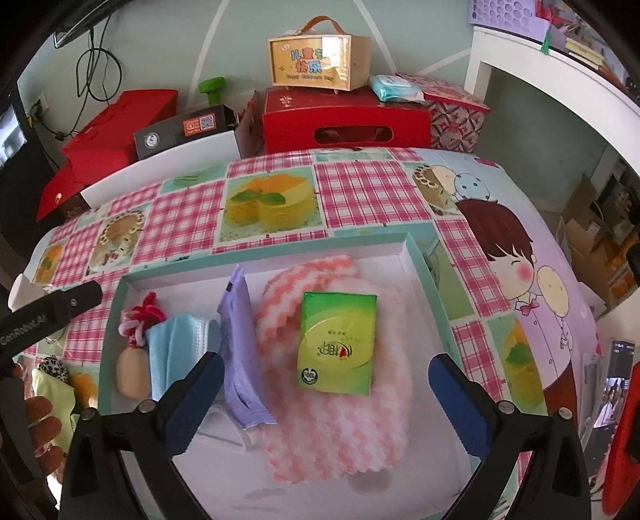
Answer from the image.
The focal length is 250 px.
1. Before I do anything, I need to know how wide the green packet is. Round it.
5 cm.
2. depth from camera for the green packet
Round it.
15 cm.
